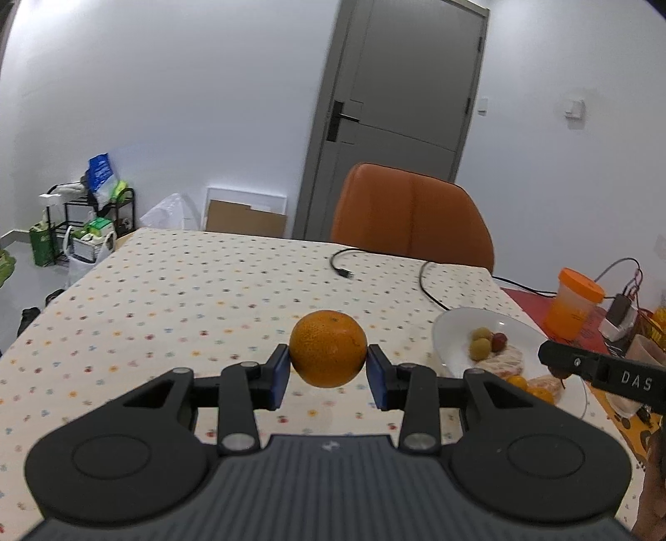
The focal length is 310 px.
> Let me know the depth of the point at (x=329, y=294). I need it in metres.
The depth is 0.408 m.
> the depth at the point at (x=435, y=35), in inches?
The depth is 51.3 in.
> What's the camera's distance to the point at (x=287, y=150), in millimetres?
Somewhere near 1566 mm.
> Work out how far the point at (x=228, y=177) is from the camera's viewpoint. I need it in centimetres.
About 158.8 cm from the camera.
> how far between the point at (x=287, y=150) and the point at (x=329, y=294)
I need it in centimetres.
Roughly 137.8 cm in a straight line.
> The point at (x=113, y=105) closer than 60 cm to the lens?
No.
